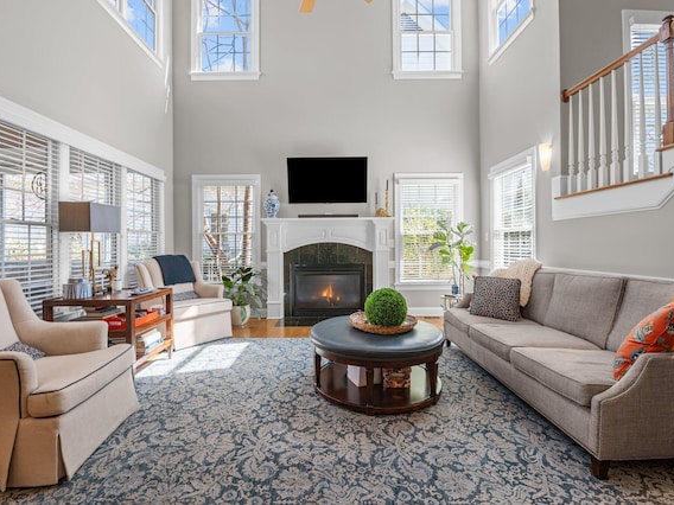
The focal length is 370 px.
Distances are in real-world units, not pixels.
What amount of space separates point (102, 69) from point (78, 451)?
12.4 ft

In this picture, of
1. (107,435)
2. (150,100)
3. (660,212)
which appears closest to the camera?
(107,435)

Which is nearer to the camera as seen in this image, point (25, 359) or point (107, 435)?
point (25, 359)

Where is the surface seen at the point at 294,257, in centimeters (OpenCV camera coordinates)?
(-66, 8, 574)

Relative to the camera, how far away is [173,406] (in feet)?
8.82

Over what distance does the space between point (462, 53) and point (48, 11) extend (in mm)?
5324

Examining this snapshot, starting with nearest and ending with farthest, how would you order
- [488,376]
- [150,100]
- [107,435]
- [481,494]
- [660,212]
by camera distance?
[481,494] < [107,435] < [660,212] < [488,376] < [150,100]

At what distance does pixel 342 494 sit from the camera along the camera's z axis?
5.68ft

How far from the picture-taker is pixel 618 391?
1784mm

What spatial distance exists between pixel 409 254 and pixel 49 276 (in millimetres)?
4554

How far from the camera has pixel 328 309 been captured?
18.8ft

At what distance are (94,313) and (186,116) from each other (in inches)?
144

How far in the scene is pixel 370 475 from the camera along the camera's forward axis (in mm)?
1875

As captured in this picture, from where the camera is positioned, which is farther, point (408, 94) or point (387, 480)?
point (408, 94)

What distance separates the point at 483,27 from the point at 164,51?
4.83 meters

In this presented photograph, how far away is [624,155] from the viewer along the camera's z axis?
3.17 m

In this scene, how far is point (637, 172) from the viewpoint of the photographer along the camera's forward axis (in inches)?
116

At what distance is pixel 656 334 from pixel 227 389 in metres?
2.82

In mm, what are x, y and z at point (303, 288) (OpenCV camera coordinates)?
(-531, 566, 5752)

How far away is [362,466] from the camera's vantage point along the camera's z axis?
195cm

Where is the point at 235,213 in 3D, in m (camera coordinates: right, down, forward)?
(-1.62, -0.61, 5.84)

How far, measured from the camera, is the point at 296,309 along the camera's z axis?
5.72 meters

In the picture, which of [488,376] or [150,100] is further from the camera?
[150,100]
